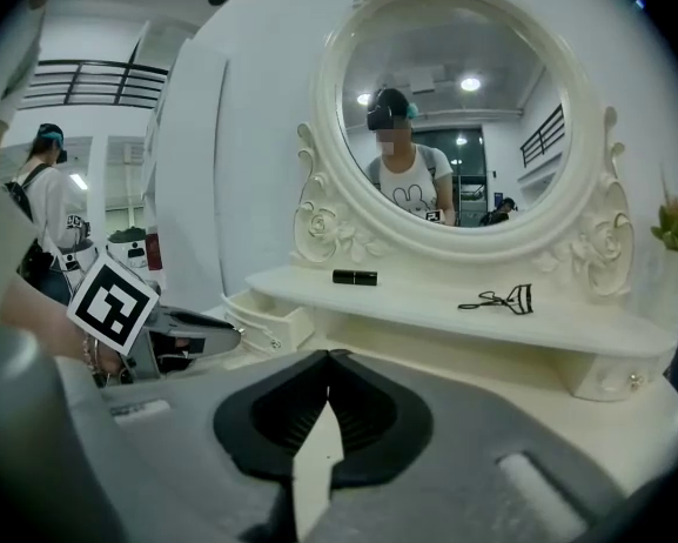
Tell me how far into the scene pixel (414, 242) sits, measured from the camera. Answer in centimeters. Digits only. 26.6
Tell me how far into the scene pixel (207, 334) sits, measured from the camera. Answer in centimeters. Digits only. 16.5
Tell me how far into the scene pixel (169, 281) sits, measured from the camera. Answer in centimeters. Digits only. 51.5
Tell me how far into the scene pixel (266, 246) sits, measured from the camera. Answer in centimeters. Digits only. 52.1
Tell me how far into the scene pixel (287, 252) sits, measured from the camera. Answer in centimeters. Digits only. 47.7
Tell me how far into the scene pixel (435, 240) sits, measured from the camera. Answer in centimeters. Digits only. 24.6
